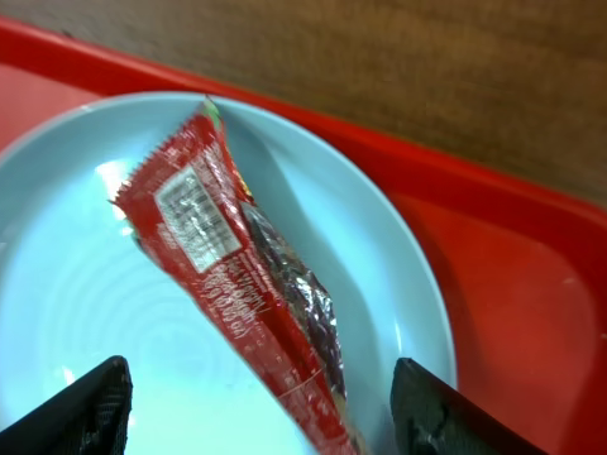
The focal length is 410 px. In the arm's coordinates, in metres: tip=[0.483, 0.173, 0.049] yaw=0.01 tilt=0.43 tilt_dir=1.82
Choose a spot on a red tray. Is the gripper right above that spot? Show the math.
Red tray: pixel (551, 277)
Going straight down, the gripper lands at: (269, 345)
Offset right in the picture ≈ 0.092 m
Offset up in the picture ≈ 0.018 m
Picture right, in the arm's axes = (cos(yaw), sin(yaw)) = (cos(0.01), sin(0.01)) = (1.000, 0.010)
Picture up, in the arm's axes = (-sin(yaw), cos(yaw)) = (-0.010, 1.000)
Move = offset right × picture right + offset up × picture up = 0.092 × (1.000, 0.010) + 0.018 × (-0.010, 1.000) = (0.092, 0.019) m
Target = tip + move = (0.483, 0.173) + (0.092, 0.019) = (0.575, 0.192) m
Distance to move = √(0.092² + 0.019²) = 0.094 m
Lined up (within 0.02 m)? 0.094 ≥ 0.02, so no
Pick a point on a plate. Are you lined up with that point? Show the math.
Plate: pixel (46, 297)
Going straight down, the gripper lands at: (269, 345)
Offset right in the picture ≈ -0.090 m
Offset up in the picture ≈ 0.006 m
Picture right, in the arm's axes = (cos(yaw), sin(yaw)) = (cos(0.01), sin(0.01)) = (1.000, 0.010)
Picture up, in the arm's axes = (-sin(yaw), cos(yaw)) = (-0.010, 1.000)
Move = offset right × picture right + offset up × picture up = -0.090 × (1.000, 0.010) + 0.006 × (-0.010, 1.000) = (-0.090, 0.005) m
Target = tip + move = (0.483, 0.173) + (-0.090, 0.005) = (0.393, 0.178) m
Distance to move = √((-0.090)² + 0.005²) = 0.090 m
Lined up (within 0.02 m)? 0.090 ≥ 0.02, so no
